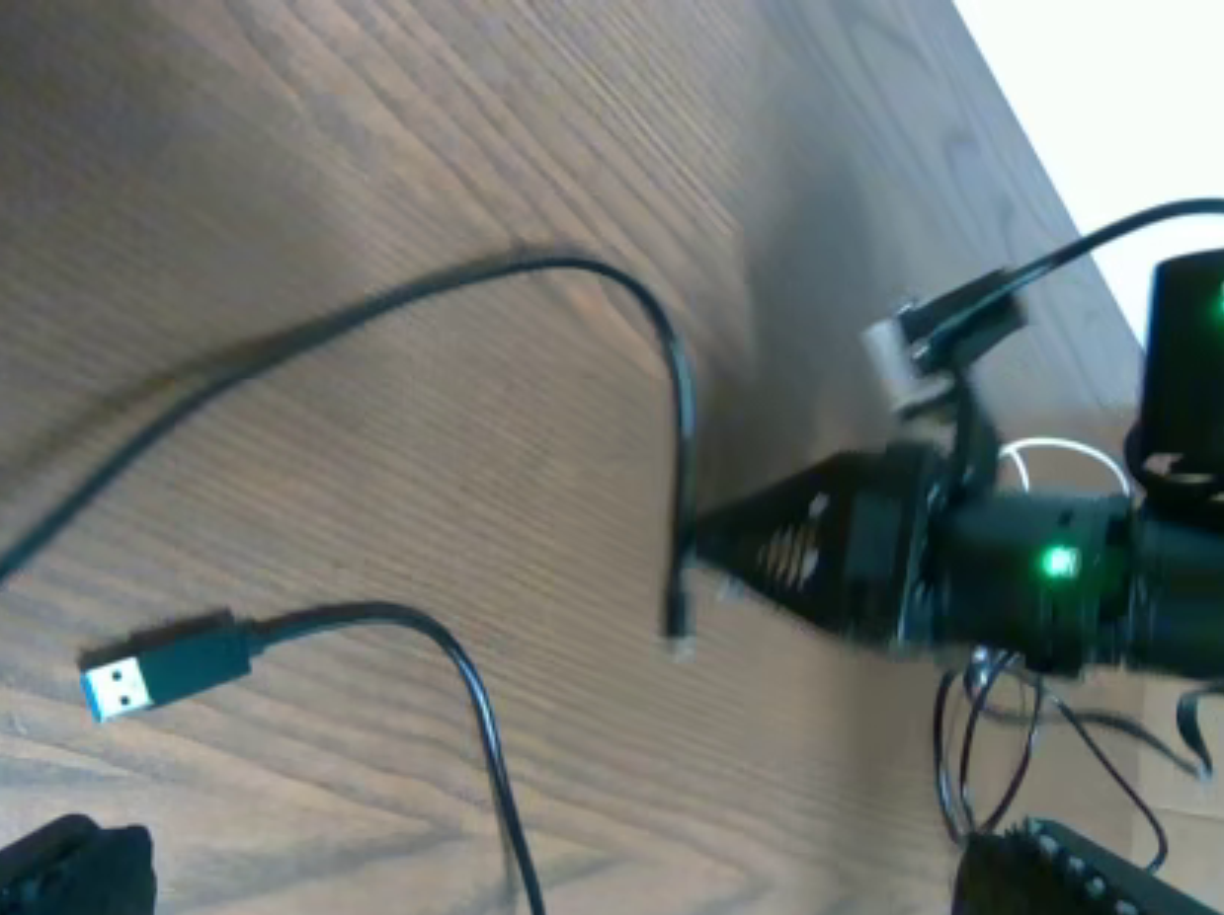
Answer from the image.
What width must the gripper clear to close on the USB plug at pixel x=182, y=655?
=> About 0.7 in.
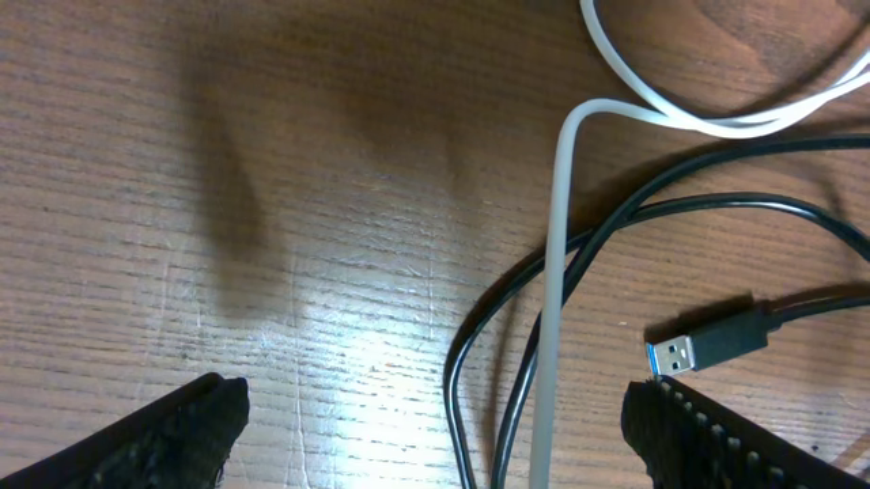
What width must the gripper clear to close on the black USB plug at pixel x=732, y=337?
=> About 0.5 in.
